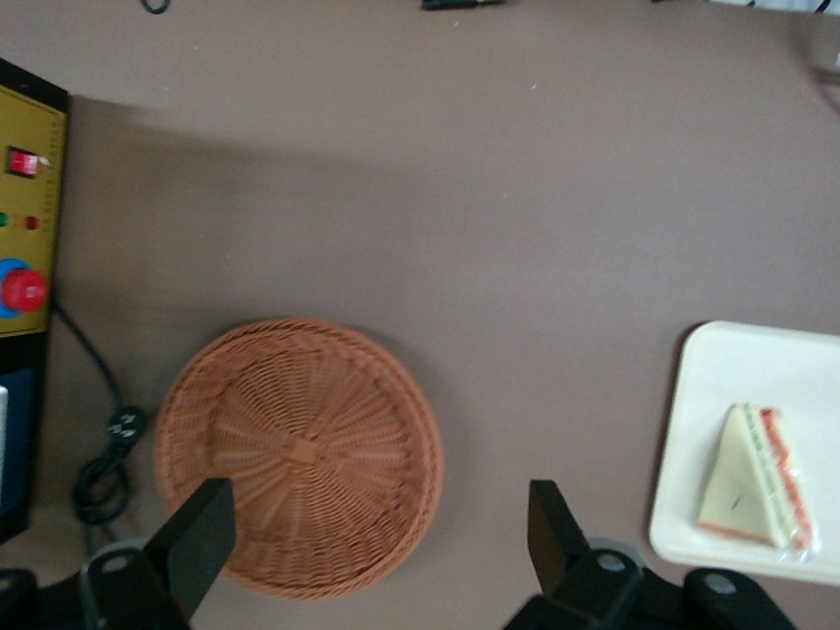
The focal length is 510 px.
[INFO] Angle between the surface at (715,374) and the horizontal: 1°
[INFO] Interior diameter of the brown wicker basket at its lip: 10.7 inches
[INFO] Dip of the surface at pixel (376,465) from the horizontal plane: 3°
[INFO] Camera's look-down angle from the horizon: 85°
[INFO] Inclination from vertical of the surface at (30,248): 4°
